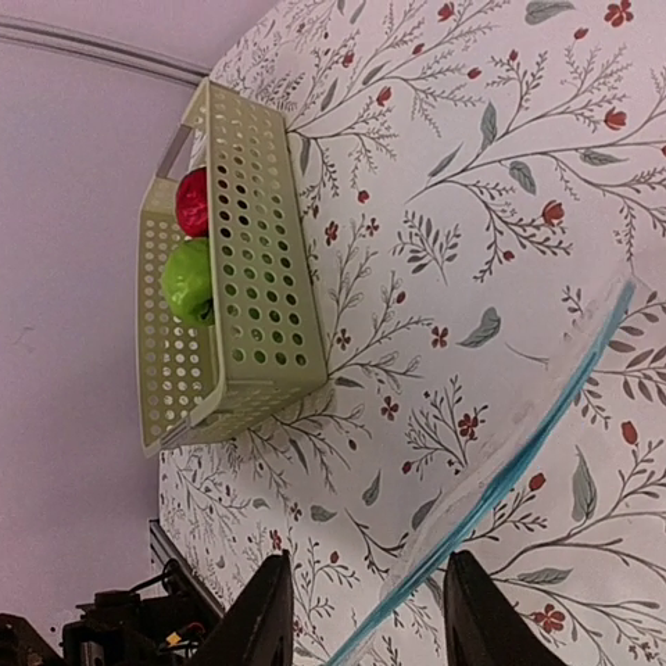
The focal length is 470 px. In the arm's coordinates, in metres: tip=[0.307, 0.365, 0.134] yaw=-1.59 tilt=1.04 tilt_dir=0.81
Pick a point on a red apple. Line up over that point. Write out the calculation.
Red apple: pixel (190, 200)
Where the gripper would land: (603, 487)
Offset right in the image: about -0.310 m
Offset up in the image: about 0.227 m
Image right, in the arm's axes = (cos(yaw), sin(yaw)) = (cos(-1.59), sin(-1.59)) = (-0.019, -1.000)
Image up, in the arm's axes = (-sin(yaw), cos(yaw)) = (1.000, -0.019)
Move = offset right * image right + offset up * image up = -0.310 * (-0.019, -1.000) + 0.227 * (1.000, -0.019) = (0.233, 0.306) m
Goal = tip + move = (0.307, 0.365) + (0.233, 0.306) = (0.540, 0.671) m
Distance to move = sqrt(0.233^2 + 0.306^2) = 0.385 m
Lined up already (within 0.02 m)? 0.385 >= 0.02, so no
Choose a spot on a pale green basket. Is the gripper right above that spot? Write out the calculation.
Pale green basket: pixel (271, 319)
Where the gripper would land: (603, 487)
Offset right in the image: about -0.192 m
Offset up in the image: about 0.097 m
Image right, in the arm's axes = (cos(yaw), sin(yaw)) = (cos(-1.59), sin(-1.59)) = (-0.019, -1.000)
Image up, in the arm's axes = (-sin(yaw), cos(yaw)) = (1.000, -0.019)
Move = offset right * image right + offset up * image up = -0.192 * (-0.019, -1.000) + 0.097 * (1.000, -0.019) = (0.101, 0.190) m
Goal = tip + move = (0.307, 0.365) + (0.101, 0.190) = (0.408, 0.555) m
Distance to move = sqrt(0.101^2 + 0.190^2) = 0.215 m
Lined up (within 0.02 m)? 0.215 >= 0.02, so no
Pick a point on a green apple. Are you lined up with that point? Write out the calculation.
Green apple: pixel (188, 267)
Where the gripper would land: (603, 487)
Offset right in the image: about -0.291 m
Offset up in the image: about 0.157 m
Image right, in the arm's axes = (cos(yaw), sin(yaw)) = (cos(-1.59), sin(-1.59)) = (-0.019, -1.000)
Image up, in the arm's axes = (-sin(yaw), cos(yaw)) = (1.000, -0.019)
Move = offset right * image right + offset up * image up = -0.291 * (-0.019, -1.000) + 0.157 * (1.000, -0.019) = (0.163, 0.288) m
Goal = tip + move = (0.307, 0.365) + (0.163, 0.288) = (0.470, 0.653) m
Distance to move = sqrt(0.163^2 + 0.288^2) = 0.331 m
Lined up (within 0.02 m)? 0.331 >= 0.02, so no
